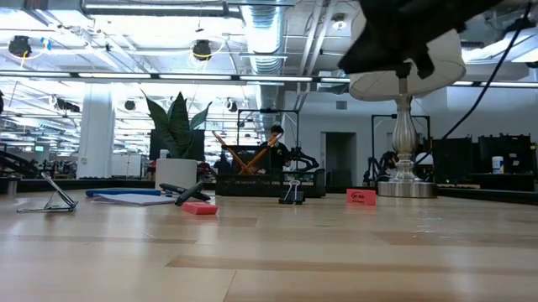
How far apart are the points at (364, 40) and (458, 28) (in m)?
0.10
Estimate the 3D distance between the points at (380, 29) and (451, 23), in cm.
8.3
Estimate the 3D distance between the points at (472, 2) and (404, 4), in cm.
6.6
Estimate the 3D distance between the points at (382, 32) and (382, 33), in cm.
2.2
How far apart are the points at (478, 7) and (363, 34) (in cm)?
11.8
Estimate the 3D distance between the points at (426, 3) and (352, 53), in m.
0.10
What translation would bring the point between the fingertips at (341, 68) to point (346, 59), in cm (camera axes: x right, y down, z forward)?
0.1, -0.5, -2.2
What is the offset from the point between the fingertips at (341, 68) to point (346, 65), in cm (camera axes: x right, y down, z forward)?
0.1, 0.2, -2.2
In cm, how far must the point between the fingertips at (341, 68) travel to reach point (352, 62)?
3.2
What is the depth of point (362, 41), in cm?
35.7
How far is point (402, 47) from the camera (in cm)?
35.8
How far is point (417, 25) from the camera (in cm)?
31.0
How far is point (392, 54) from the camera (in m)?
0.36
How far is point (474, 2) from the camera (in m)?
0.28
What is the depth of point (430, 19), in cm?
30.3
